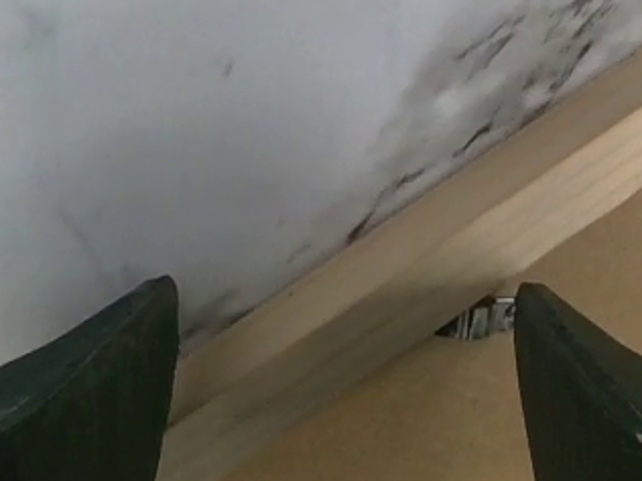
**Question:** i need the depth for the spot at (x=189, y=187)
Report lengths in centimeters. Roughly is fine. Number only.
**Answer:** 15

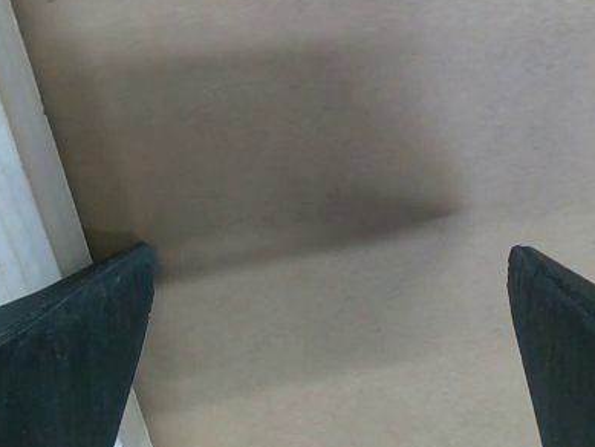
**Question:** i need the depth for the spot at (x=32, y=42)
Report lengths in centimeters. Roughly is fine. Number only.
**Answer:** 13

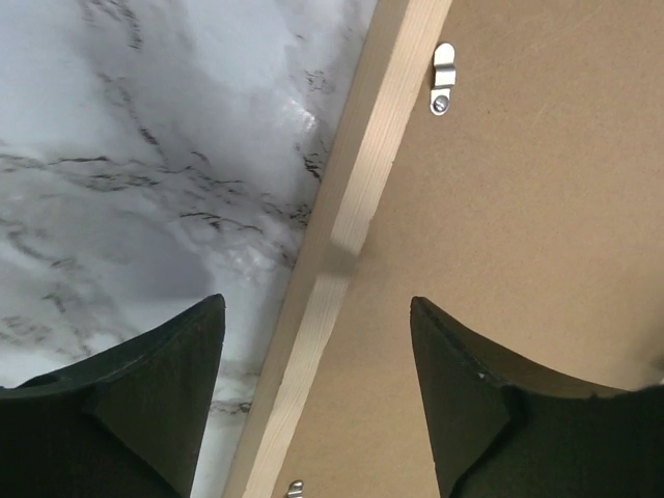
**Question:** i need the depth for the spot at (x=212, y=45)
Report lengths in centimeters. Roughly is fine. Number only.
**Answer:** 12

